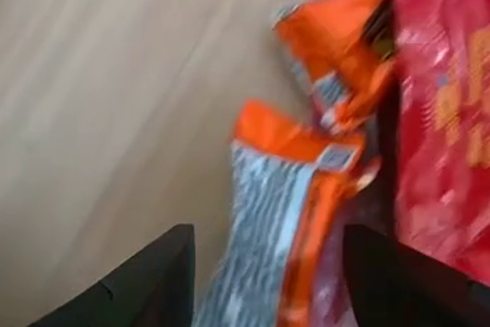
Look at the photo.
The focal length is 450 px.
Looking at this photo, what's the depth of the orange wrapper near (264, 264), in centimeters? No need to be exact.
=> 11 centimetres
